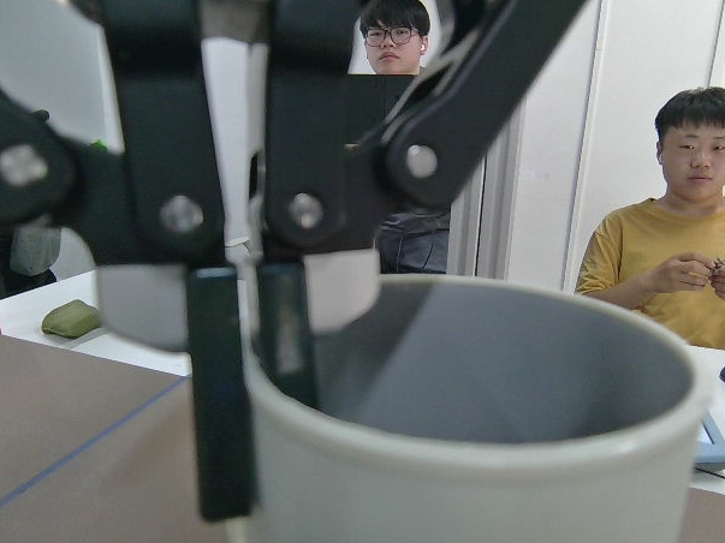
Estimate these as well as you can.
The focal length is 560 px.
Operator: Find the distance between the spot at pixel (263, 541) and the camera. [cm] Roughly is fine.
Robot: Approximately 9 cm.
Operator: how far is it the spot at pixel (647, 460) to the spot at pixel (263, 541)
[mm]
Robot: Roughly 57 mm in a straight line.
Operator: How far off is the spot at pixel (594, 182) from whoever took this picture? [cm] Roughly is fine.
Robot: The camera is 228 cm from the spot at pixel (594, 182).
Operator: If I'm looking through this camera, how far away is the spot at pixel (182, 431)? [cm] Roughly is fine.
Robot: Around 66 cm.
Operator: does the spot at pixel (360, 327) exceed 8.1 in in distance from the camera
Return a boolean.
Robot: False
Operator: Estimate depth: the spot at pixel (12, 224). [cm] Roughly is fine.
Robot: That's 7 cm.
